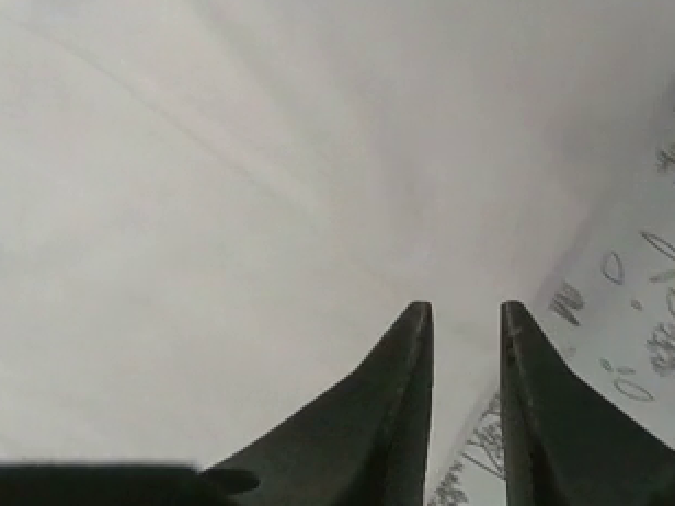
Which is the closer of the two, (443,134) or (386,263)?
(443,134)

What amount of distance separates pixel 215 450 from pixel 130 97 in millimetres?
129

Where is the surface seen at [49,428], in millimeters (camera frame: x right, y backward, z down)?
(-105, -342, 65)

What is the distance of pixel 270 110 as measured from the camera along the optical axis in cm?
22.9

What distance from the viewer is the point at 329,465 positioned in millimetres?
82

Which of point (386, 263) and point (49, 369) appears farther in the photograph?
point (49, 369)

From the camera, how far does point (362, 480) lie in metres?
0.08

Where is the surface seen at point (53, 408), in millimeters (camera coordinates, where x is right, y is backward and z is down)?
(-102, -335, 56)

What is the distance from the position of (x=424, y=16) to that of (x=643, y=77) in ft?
0.17

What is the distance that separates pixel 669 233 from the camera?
0.20 meters

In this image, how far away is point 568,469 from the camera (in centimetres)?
7.7

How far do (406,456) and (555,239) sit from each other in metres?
0.13

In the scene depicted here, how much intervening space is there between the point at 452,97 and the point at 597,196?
0.139 ft

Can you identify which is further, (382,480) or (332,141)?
(332,141)

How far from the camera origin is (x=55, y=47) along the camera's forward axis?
24.7cm

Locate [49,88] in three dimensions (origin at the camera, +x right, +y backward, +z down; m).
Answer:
(-0.081, -0.256, -0.047)

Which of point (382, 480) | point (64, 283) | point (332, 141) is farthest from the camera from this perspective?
point (64, 283)

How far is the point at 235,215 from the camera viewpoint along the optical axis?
252 millimetres

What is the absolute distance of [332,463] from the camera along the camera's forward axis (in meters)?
0.08

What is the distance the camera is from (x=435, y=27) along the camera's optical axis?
198 mm

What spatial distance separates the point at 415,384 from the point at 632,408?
14.3cm

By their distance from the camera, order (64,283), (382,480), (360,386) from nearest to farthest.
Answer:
(382,480) → (360,386) → (64,283)

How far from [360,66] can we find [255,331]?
9.8 cm
